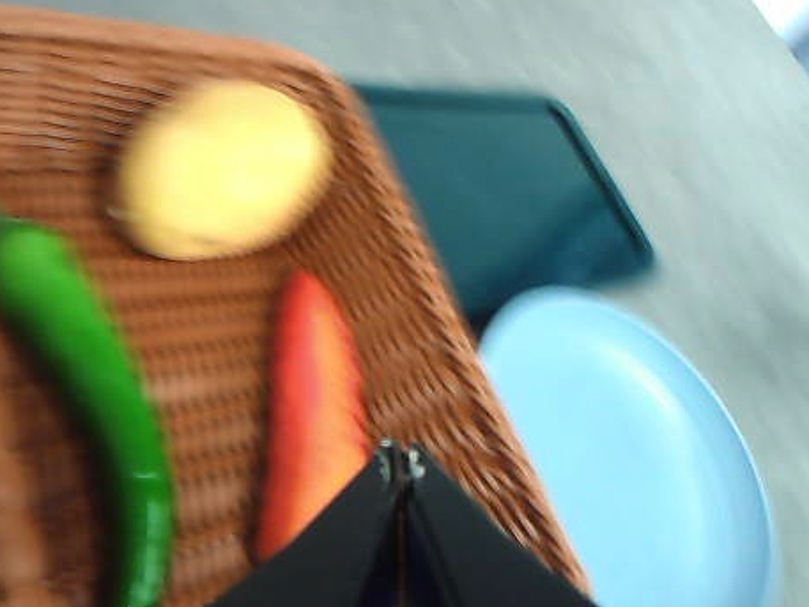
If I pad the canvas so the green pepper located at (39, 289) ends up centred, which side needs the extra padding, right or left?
Left
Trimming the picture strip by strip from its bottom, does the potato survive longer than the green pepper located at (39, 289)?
Yes
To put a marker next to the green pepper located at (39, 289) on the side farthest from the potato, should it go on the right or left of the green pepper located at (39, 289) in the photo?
Left
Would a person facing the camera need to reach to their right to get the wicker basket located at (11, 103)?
Yes
